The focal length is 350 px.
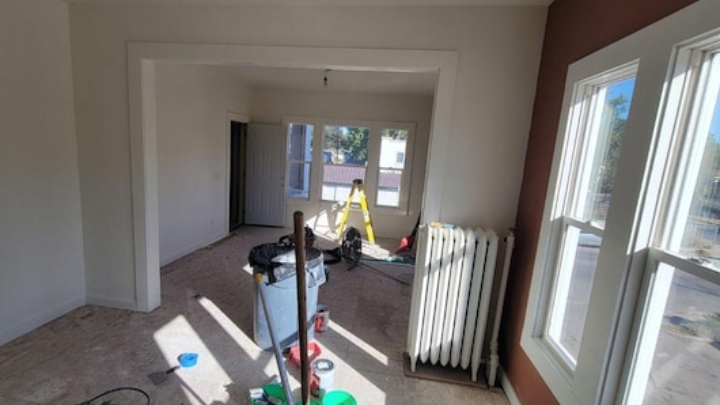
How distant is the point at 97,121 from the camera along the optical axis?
273 cm

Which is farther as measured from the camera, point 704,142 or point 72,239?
point 72,239

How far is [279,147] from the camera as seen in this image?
634 cm

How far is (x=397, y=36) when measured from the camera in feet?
7.85

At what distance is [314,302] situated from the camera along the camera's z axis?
2.67m

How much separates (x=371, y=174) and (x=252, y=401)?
4919mm

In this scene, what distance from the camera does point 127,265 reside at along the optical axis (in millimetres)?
2880

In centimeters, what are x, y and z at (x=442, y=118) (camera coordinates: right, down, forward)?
(54, -56, 242)

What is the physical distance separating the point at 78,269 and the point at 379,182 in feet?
15.4

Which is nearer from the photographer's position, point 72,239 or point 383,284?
point 72,239

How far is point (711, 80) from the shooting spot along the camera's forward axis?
3.96 ft

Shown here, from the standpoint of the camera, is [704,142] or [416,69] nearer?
[704,142]

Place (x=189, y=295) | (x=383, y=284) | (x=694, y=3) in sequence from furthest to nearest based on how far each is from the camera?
(x=383, y=284), (x=189, y=295), (x=694, y=3)

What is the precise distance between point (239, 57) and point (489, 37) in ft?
5.62

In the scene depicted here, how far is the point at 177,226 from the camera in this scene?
4340 millimetres

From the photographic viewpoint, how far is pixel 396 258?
5.14m

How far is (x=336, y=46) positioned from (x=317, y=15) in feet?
0.82

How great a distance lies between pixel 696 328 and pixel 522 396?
3.99 feet

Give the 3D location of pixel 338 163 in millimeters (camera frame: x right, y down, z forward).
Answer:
(-428, -721, 6607)

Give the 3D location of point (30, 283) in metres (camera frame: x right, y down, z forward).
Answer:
(-2.51, 0.61, 2.47)

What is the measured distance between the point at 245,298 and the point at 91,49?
2.48 metres

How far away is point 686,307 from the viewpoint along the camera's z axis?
1196mm

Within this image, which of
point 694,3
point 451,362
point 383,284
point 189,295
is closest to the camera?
point 694,3
